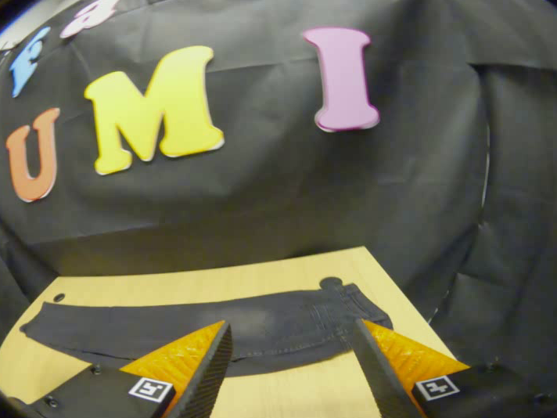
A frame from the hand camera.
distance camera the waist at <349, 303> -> Estimated at 45.4 centimeters.
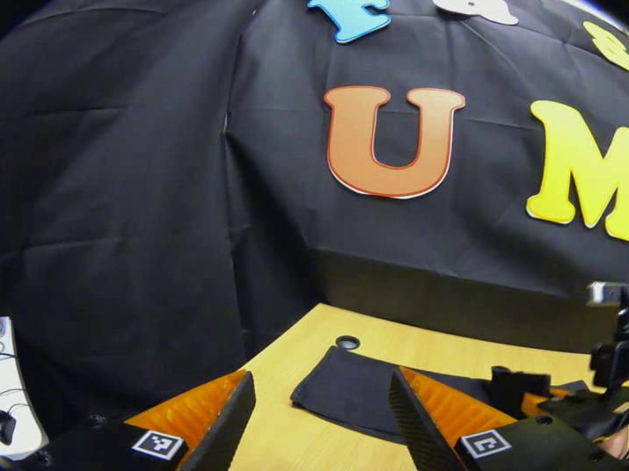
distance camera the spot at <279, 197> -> Estimated at 67.0 centimeters.
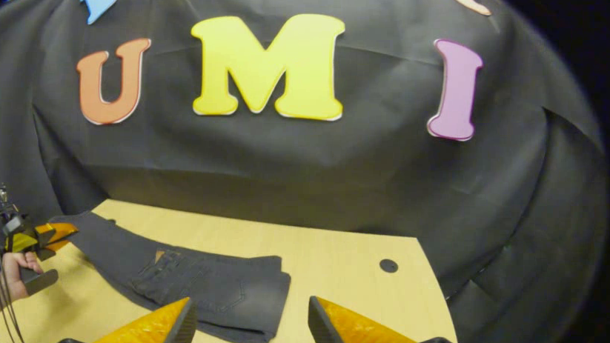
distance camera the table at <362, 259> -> Estimated at 59.3 centimeters.
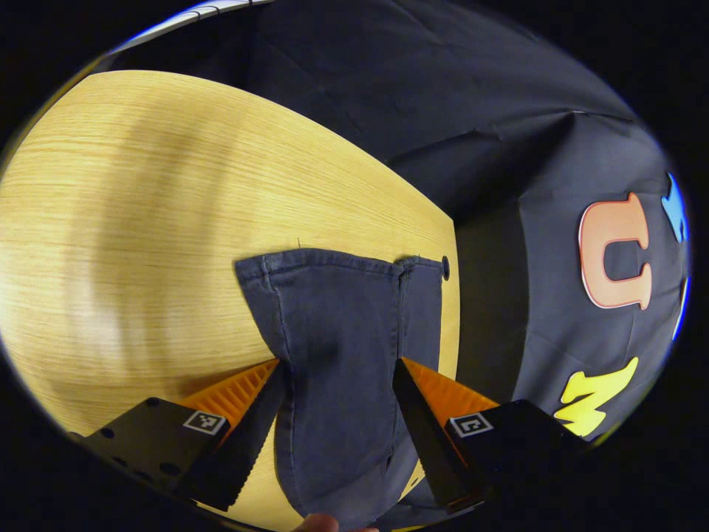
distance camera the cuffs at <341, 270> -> Estimated at 20.5 centimeters.
